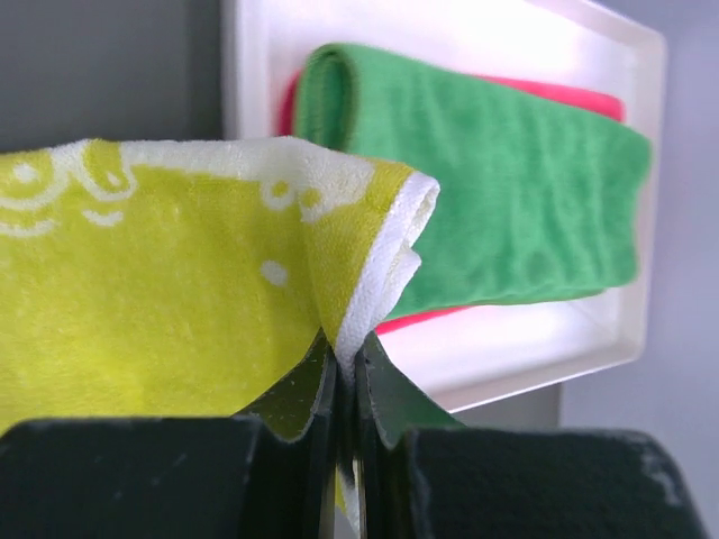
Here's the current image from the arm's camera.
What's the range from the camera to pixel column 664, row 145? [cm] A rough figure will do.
Somewhere near 40 cm.
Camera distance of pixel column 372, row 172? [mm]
It's 132 mm away.
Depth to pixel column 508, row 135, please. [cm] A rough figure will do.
Approximately 29 cm.
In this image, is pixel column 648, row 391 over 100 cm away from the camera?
no
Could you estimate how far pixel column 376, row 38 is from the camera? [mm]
Roughly 255 mm.
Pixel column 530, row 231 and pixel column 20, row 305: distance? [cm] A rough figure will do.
I'd say 30 cm.
